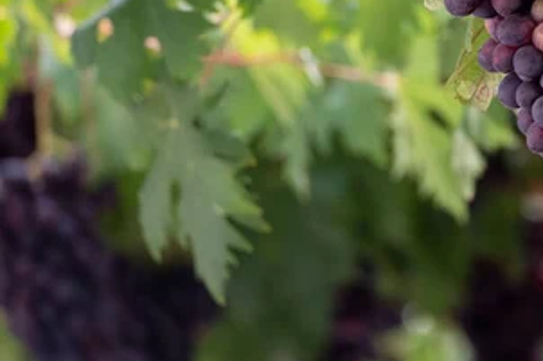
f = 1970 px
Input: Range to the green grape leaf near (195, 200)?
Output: That's 151.6cm.
